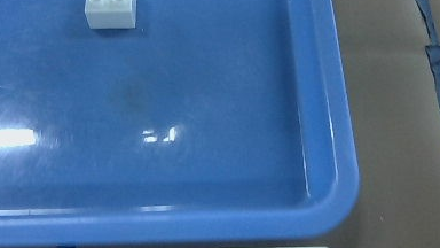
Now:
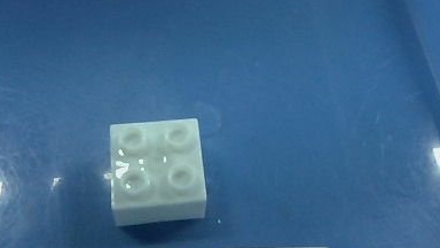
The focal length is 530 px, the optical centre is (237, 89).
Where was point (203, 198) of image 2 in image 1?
[130, 10]
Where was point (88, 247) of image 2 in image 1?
[75, 36]
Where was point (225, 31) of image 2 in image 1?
out of view
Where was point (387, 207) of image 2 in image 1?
[236, 30]
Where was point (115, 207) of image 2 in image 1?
[86, 11]
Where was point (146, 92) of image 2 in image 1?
out of view
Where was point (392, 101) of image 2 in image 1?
out of view
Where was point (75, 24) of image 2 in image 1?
out of view
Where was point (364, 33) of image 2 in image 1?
out of view
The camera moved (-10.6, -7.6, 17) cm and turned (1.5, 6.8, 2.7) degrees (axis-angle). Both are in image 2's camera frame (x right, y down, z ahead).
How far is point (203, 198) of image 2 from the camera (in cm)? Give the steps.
Same point in image 1: (130, 10)
Lens distortion: small
Without the rotation = (130, 10) rotated by (-1.5, -6.8, -2.7) degrees = (60, 29)
Disparity in y = 29 - 198 = -169 px
Pixels from centre = 29 - 89 = -60 px
Depth = (focal length * move down - pixels from centre * move ahead) / disparity = (530 * (-7.6) - (-60) * 17) / (-169) = (-4028 - (-1020)) / (-169) = -3008 / (-169) = 17.8 cm
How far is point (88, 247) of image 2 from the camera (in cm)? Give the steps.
Same point in image 1: (75, 36)
Lens distortion: small
Without the rotation = (75, 36) rotated by (-1.5, -6.8, -2.7) degrees = (2, 57)
Disparity in y = 57 - 247 = -190 px
Pixels from centre = 57 - 89 = -32 px
Depth = (focal length * move down - pixels from centre * move ahead) / disparity = (530 * (-7.6) - (-32) * 17) / (-190) = (-4028 - (-544)) / (-190) = -3484 / (-190) = 18.3 cm
